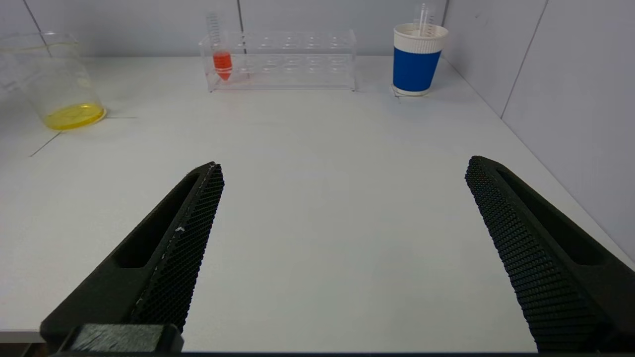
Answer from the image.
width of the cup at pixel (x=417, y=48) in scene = 6.4 centimetres
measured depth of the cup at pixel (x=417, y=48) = 44.9 centimetres
